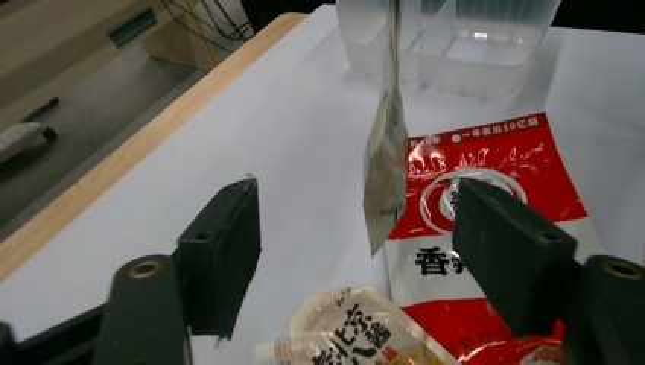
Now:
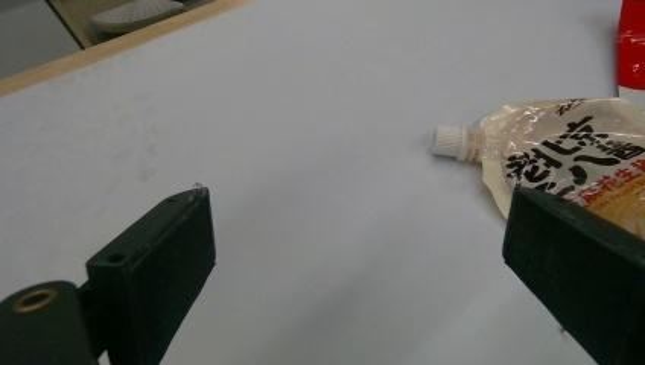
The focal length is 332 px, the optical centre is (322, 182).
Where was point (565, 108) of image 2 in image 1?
[340, 301]
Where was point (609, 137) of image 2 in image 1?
[372, 319]
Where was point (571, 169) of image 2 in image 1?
[352, 360]
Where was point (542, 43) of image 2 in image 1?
[332, 200]
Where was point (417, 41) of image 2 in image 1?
hidden
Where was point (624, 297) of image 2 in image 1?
on the gripper
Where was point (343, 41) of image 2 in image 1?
[176, 242]
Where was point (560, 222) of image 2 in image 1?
on the gripper
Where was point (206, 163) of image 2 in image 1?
out of view
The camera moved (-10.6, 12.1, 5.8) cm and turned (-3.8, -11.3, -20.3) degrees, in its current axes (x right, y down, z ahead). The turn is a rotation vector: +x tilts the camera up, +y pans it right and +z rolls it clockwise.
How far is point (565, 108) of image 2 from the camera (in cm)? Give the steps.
Same point in image 1: (340, 301)
Lens distortion: small
Without the rotation = (340, 301) rotated by (3.8, 11.3, 20.3) degrees = (366, 289)
Disparity in x = 366 - 565 = -199 px
Pixels from centre = 366 - 322 = 44 px
Depth = (focal length * move right - pixels from centre * move ahead) / disparity = (332 * (-10.6) - 44 * 5.8) / (-199) = (-3519.2 - 255.2) / (-199) = -3774.4 / (-199) = 19.0 cm
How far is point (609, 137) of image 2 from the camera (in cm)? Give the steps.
Same point in image 1: (372, 319)
Lens distortion: small
Without the rotation = (372, 319) rotated by (3.8, 11.3, 20.3) degrees = (390, 319)
Disparity in x = 390 - 609 = -219 px
Pixels from centre = 390 - 322 = 68 px
Depth = (focal length * move right - pixels from centre * move ahead) / disparity = (332 * (-10.6) - 68 * 5.8) / (-219) = (-3519.2 - 394.4) / (-219) = -3913.6 / (-219) = 17.9 cm
